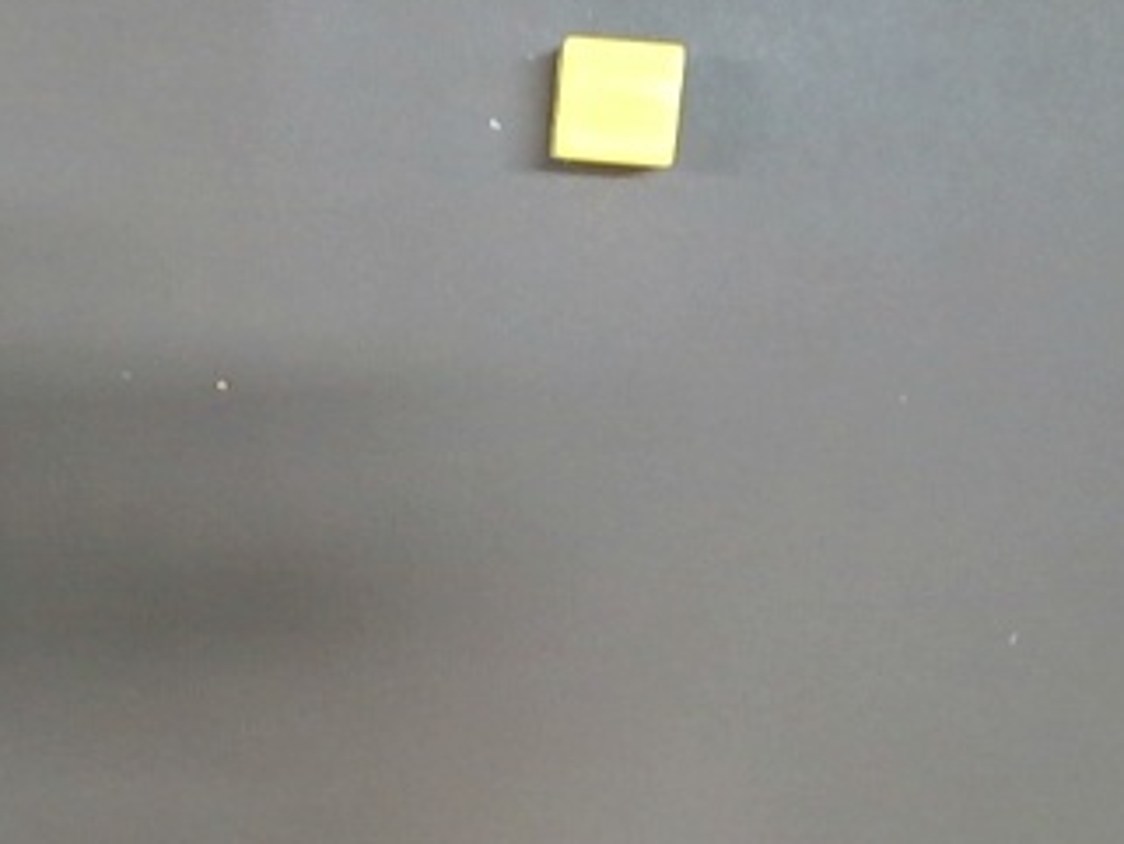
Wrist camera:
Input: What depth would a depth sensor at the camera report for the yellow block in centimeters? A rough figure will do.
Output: around 56 centimetres
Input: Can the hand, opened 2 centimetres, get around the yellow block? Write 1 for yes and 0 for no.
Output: 0
